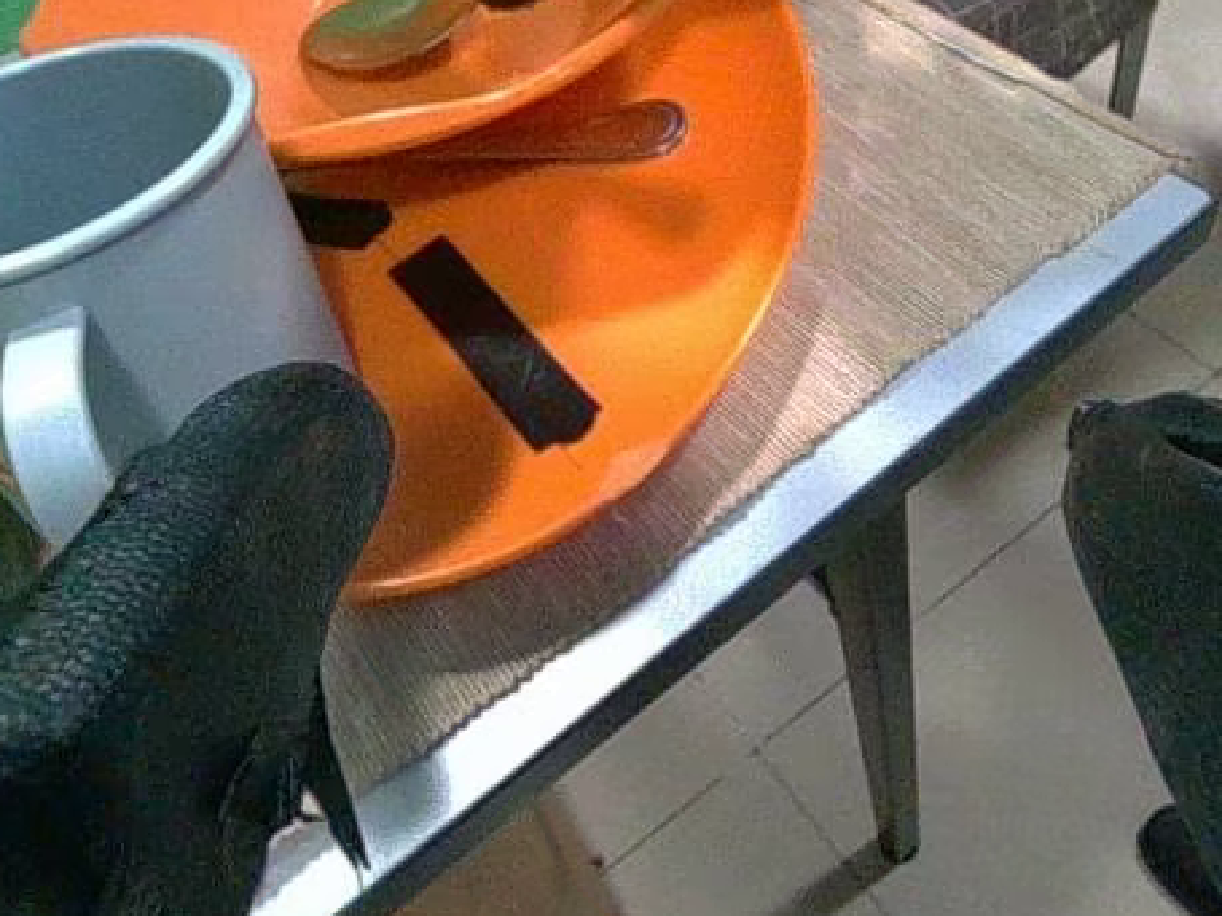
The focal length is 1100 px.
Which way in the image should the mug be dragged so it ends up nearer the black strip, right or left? right
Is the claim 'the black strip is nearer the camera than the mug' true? no
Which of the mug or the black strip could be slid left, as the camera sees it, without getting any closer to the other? the mug
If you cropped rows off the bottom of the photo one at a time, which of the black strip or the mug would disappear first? the black strip
